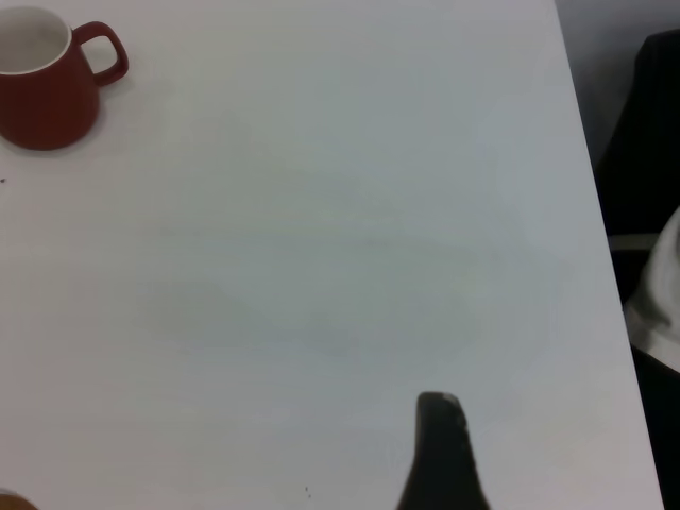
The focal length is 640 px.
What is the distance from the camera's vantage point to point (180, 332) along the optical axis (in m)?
0.491

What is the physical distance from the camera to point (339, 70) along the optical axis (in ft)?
2.103

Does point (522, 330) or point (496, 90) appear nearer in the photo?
point (522, 330)

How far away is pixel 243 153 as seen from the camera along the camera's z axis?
580 mm

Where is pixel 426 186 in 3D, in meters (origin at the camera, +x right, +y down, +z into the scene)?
(0.083, -0.066, 0.578)

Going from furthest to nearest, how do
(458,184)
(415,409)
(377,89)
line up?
(377,89)
(458,184)
(415,409)

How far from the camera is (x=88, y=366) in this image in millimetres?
472

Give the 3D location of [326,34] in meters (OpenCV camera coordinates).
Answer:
(-0.008, -0.231, 0.664)

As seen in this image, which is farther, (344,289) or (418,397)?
(344,289)

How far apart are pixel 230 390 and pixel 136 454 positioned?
0.075m

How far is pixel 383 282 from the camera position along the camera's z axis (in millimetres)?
527

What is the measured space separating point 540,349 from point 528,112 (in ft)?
0.819

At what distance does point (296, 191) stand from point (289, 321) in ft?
0.408

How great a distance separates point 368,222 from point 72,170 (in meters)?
0.256

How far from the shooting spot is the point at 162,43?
2.094ft

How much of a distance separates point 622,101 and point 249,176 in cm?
57.7

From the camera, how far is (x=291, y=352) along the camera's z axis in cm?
49.0

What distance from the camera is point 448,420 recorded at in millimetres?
115

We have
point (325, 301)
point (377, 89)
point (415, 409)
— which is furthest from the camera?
point (377, 89)

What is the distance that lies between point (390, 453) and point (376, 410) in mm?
31

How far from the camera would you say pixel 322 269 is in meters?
0.528

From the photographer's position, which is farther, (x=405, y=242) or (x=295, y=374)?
(x=405, y=242)

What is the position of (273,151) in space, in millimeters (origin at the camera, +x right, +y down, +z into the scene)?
(-55, -99, 584)
